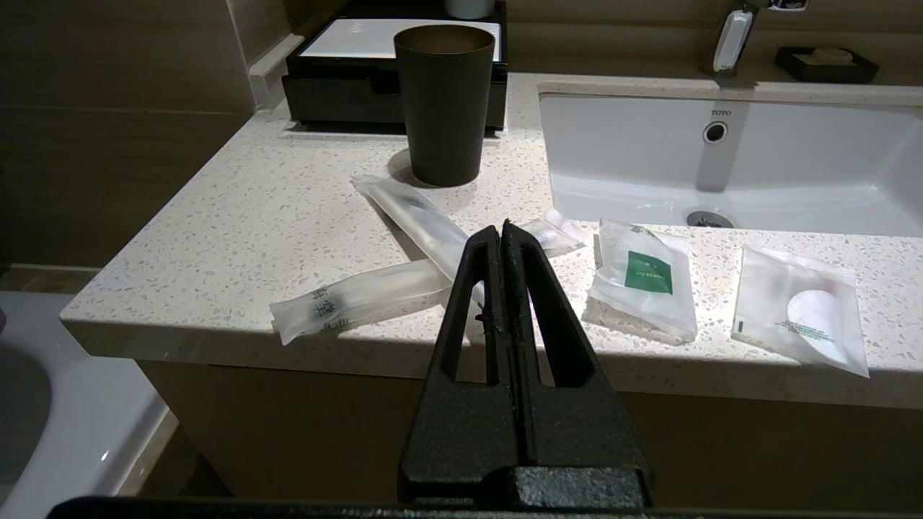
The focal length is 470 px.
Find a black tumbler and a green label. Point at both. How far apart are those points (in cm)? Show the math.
Black tumbler: at (447, 134), depth: about 36.2 cm
Green label: at (649, 278), depth: about 28.6 cm
Offset in the image plane: about 16.6 cm
Depth offset = 36.2 - 28.6 = 7.6 cm
Distance = sqrt(offset in the image plane^2 + depth offset^2) = sqrt(16.6^2 + 7.6^2) = 18.3 cm
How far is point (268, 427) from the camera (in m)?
0.36
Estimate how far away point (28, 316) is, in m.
0.59
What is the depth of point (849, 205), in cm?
60.3
